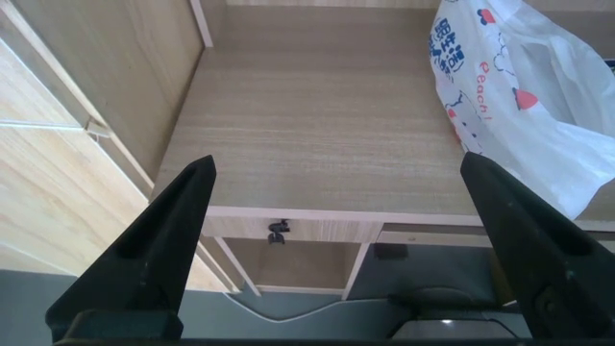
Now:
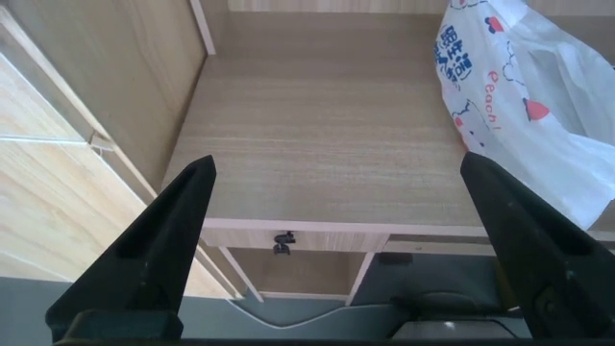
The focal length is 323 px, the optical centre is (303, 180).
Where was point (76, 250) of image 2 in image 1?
[74, 241]
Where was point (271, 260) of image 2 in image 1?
[267, 253]
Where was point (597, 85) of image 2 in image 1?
[587, 77]
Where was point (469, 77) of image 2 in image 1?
[461, 68]
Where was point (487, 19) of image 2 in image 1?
[479, 11]
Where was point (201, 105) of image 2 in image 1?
[198, 96]
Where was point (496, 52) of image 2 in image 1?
[487, 43]
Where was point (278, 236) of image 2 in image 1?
[272, 225]
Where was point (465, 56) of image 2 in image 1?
[458, 48]
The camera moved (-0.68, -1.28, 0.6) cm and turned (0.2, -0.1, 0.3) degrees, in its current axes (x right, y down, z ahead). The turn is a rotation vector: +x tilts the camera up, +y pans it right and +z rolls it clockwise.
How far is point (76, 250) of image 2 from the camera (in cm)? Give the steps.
In image 1: (74, 241)
Lens distortion: small
Corrected for the turn = (74, 241) rotated by (-0.2, 0.1, -0.3) degrees = (75, 243)
Disparity in y = 243 − 250 = -7 px, too small to triangulate
Depth ≈ 63.0 cm
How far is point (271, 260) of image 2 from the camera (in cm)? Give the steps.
In image 1: (267, 253)
Lens distortion: small
Corrected for the turn = (267, 253) rotated by (-0.2, 0.1, -0.3) degrees = (268, 254)
Disparity in y = 254 − 260 = -6 px, too small to triangulate
Depth ≈ 91.5 cm
